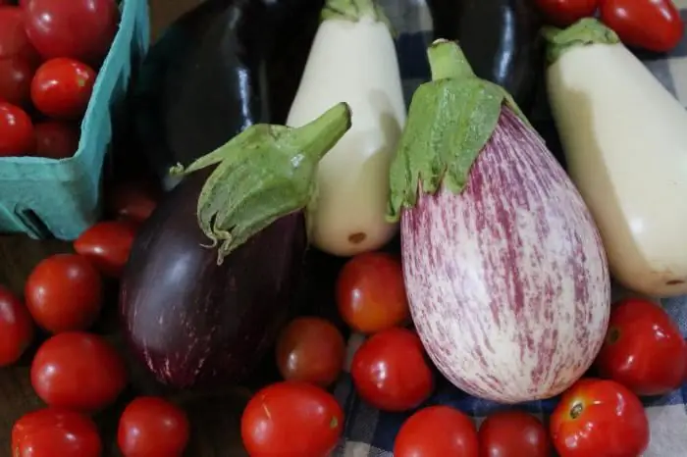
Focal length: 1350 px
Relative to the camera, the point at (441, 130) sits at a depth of 19 inches.
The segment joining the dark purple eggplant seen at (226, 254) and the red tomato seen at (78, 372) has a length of 3 inches.
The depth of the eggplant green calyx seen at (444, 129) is 19 inches.
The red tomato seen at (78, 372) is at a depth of 19 inches.
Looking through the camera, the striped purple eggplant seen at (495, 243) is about 18 inches away.
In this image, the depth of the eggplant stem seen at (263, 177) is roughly 18 inches.
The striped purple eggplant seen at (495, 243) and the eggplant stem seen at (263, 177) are 3 inches apart.
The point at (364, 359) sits 20 inches from the camera.
